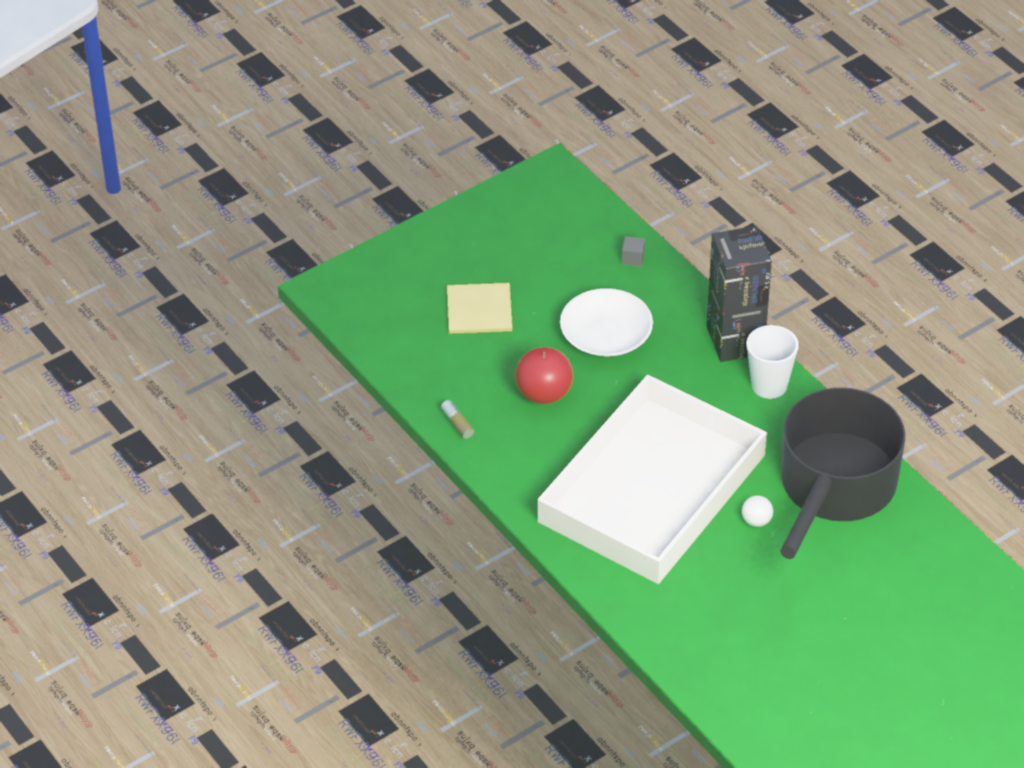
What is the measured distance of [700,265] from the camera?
18.300ft

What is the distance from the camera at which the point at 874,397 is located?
425.5 cm

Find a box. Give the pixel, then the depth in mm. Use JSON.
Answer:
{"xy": [737, 290], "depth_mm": 4324}

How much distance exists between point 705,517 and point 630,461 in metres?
0.158

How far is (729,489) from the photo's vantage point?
4.240 metres

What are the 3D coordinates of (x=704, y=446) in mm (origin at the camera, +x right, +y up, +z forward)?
(275, -89, 4317)

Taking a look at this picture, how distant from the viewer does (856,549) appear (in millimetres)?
4190

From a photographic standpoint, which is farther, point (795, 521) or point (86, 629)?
point (86, 629)

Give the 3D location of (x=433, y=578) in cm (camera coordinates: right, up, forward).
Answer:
(-13.2, -32.7, 508.5)

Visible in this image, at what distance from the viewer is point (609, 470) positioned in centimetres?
428.8

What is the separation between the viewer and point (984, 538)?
4202 millimetres

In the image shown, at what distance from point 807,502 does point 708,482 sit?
0.669 ft

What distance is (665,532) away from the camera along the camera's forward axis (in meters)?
4.210

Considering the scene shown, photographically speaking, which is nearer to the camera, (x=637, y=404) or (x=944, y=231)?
(x=637, y=404)

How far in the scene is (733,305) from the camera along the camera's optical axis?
171.09 inches

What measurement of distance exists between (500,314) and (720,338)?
33.5 centimetres

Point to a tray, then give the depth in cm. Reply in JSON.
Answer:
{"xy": [652, 478], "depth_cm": 427.7}

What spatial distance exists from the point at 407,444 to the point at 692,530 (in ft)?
3.917

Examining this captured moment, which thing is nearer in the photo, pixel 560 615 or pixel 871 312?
pixel 560 615
